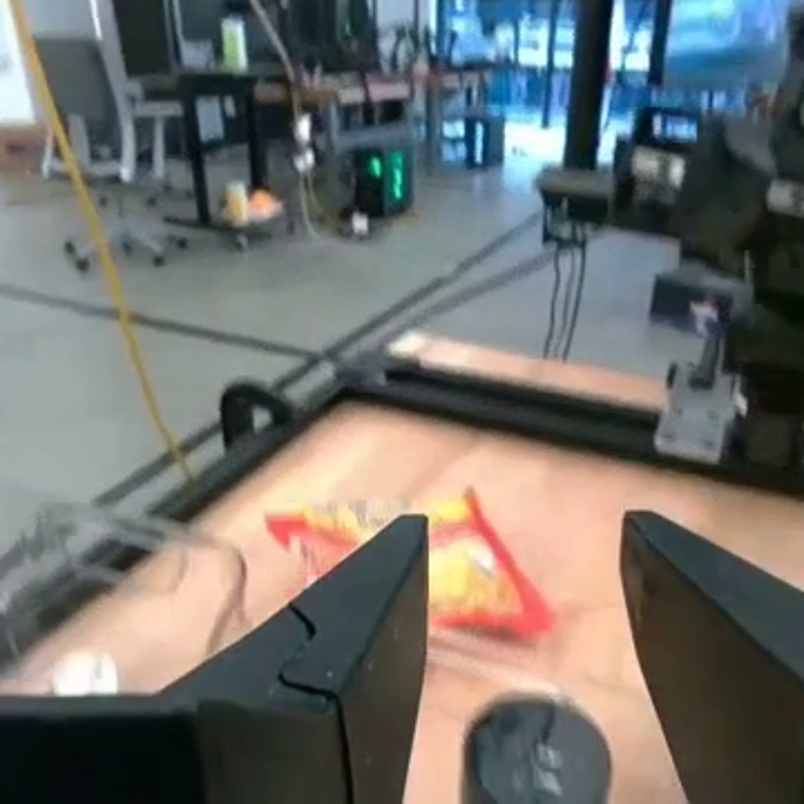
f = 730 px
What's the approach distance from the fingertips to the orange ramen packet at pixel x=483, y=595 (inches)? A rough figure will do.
10
